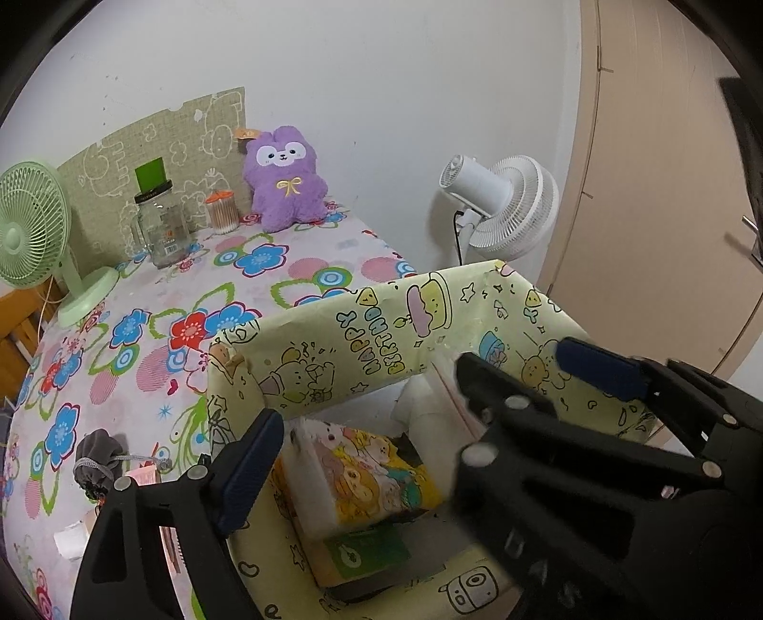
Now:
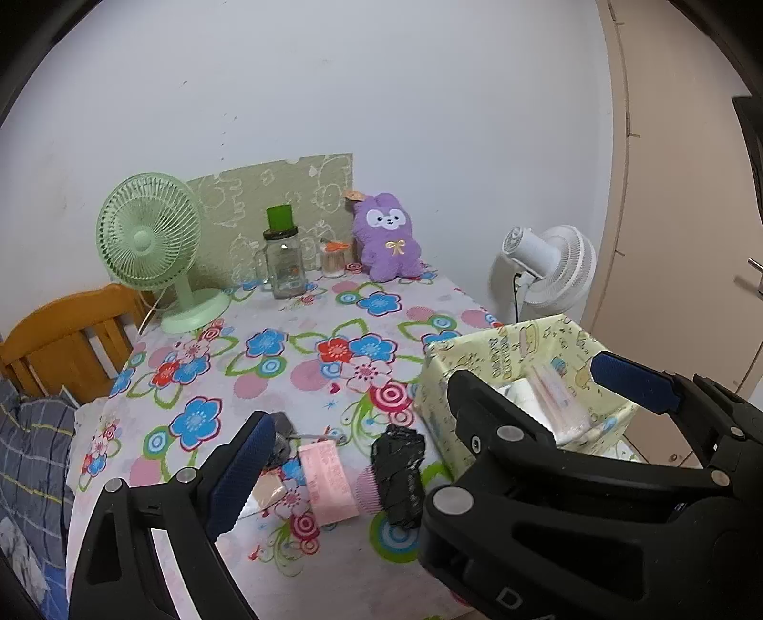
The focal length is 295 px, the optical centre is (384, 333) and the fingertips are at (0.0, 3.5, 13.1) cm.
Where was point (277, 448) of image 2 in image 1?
[95, 477]
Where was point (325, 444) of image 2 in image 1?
[147, 470]
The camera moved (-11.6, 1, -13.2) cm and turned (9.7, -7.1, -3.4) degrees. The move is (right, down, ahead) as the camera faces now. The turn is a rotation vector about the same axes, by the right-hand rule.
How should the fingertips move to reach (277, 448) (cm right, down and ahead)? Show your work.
Match in image 1: (95, 477)
Lens distortion: too large to triangulate
Depth by eye ≈ 26.0 cm
Right of the camera ≈ -10.5 cm
Down from the camera ≈ 11.3 cm
From the fingertips = (right, down, depth) - fingertips = (-10.5, 11.3, 26.0) - (0.0, 3.5, 13.1) = (-10.5, 7.8, 12.9) cm
Between the fingers? no
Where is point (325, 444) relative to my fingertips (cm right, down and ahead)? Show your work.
Match in image 1: (147, 470)
Lens distortion: too large to triangulate
Depth by eye ≈ 29.3 cm
Right of the camera ≈ -6.3 cm
Down from the camera ≈ 11.8 cm
From the fingertips = (right, down, depth) - fingertips = (-6.3, 11.8, 29.3) - (0.0, 3.5, 13.1) = (-6.3, 8.3, 16.2) cm
Between the fingers? no
